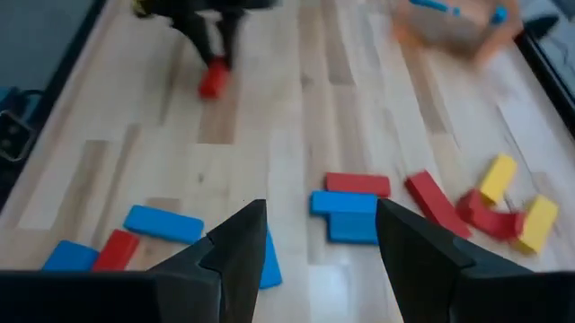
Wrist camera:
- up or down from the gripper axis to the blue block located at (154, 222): down
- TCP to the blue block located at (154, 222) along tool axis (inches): 6.2
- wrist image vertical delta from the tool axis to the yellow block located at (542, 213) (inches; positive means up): -4.7
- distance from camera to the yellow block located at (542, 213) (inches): 13.4
